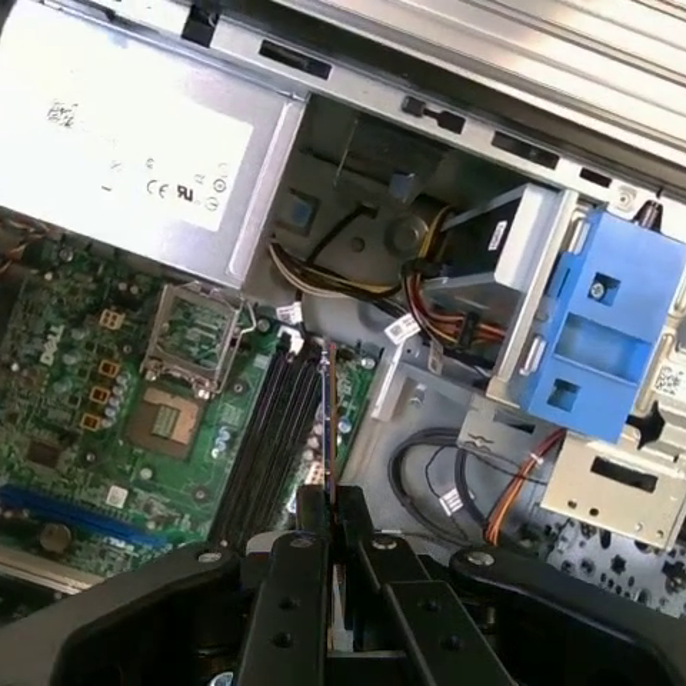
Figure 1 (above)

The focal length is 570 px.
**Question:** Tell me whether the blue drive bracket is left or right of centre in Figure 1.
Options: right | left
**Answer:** right

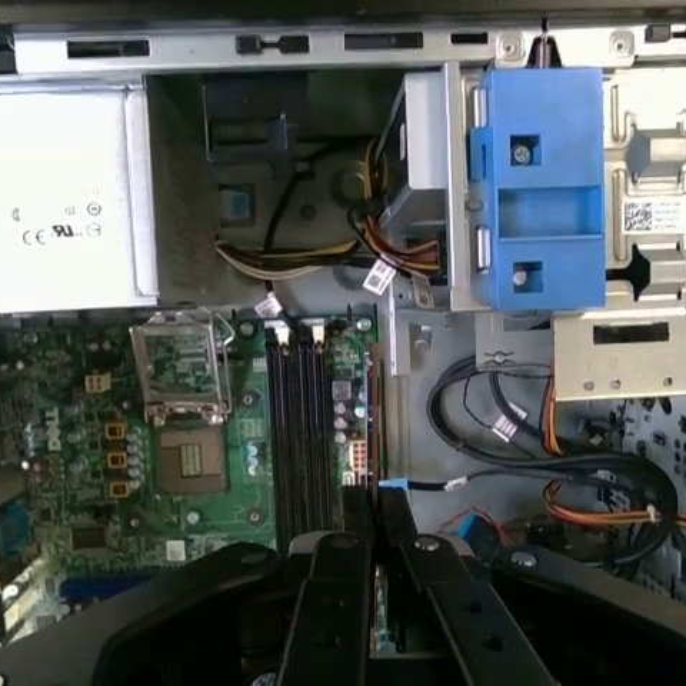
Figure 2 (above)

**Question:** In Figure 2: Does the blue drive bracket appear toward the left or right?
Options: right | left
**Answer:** right

